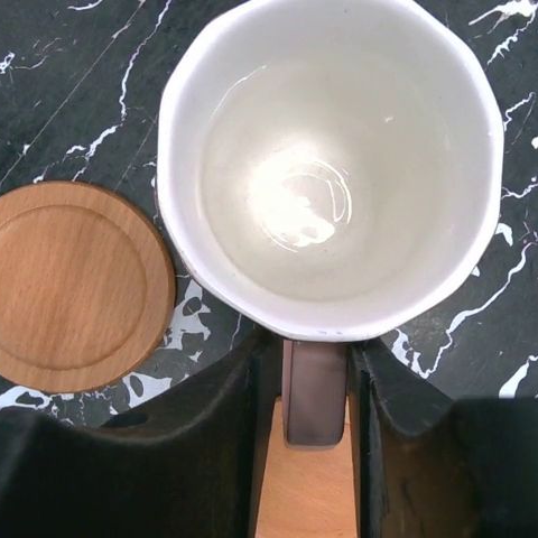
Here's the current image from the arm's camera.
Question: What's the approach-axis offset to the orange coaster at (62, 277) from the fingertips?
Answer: Approximately 4.9 cm

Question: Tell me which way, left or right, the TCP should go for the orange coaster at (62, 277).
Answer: Left

